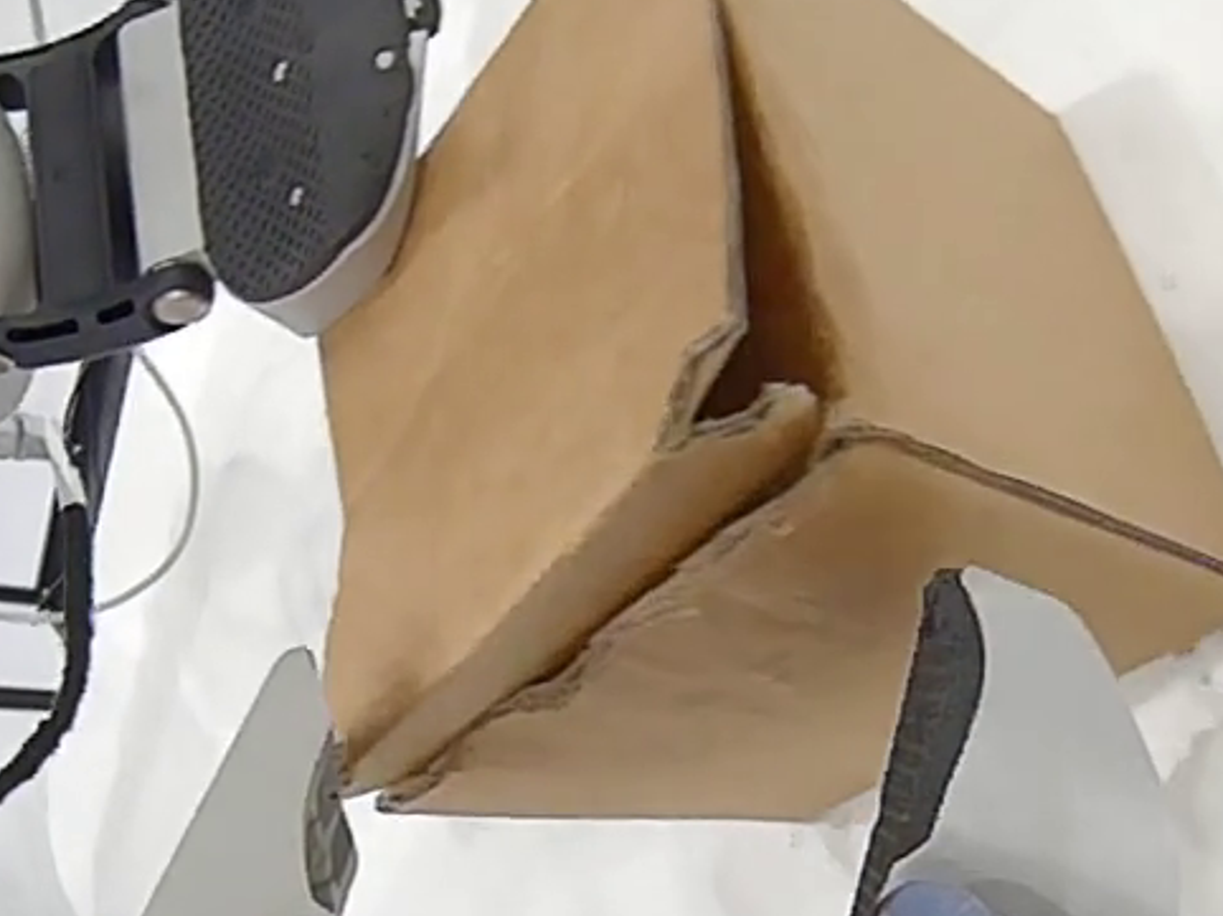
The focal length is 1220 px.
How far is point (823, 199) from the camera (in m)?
0.114
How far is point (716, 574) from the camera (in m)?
0.118
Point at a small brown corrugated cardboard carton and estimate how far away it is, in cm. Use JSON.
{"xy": [830, 295], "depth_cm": 10.8}
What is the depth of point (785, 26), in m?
0.124
